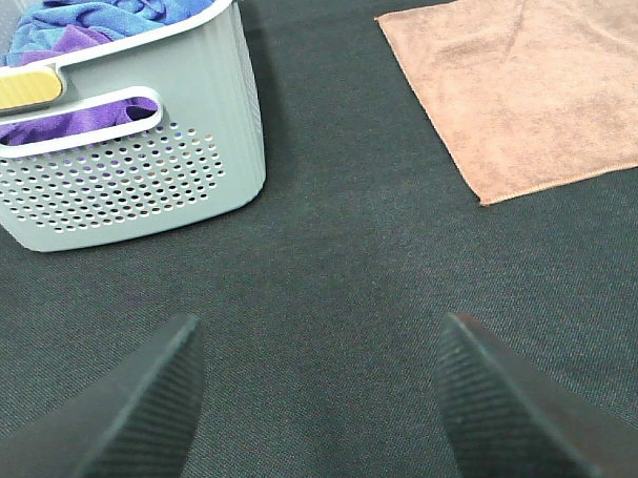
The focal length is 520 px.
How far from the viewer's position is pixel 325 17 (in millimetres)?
654

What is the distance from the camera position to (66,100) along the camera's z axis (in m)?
0.331

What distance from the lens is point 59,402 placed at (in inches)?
14.78

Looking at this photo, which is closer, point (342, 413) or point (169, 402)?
point (169, 402)

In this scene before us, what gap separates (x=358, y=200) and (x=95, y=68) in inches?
9.30

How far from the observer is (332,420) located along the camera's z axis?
34.9cm

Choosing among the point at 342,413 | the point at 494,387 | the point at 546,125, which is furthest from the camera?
the point at 546,125

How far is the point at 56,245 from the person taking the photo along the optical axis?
0.440 m

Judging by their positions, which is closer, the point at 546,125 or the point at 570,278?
the point at 570,278

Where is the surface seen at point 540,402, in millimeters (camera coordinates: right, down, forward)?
(34, 25, 82)

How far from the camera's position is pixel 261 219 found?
461mm

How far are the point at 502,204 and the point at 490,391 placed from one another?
0.379 meters

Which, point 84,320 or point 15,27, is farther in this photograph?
point 15,27

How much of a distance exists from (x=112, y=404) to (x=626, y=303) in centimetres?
39.2

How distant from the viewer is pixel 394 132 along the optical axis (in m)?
0.512

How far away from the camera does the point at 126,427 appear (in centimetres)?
7.7

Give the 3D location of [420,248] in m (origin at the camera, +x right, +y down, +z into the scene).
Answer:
(0.083, 0.008, 0.425)

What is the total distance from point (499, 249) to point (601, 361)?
0.348 feet

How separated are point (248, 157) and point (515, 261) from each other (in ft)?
0.759

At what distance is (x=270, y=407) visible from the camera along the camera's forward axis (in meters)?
0.359

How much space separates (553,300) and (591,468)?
35.0 cm

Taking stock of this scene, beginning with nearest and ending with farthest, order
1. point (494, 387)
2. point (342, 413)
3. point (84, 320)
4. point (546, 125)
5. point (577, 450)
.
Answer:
point (577, 450) → point (494, 387) → point (342, 413) → point (84, 320) → point (546, 125)

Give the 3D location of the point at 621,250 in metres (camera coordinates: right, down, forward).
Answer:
(0.234, 0.009, 0.405)
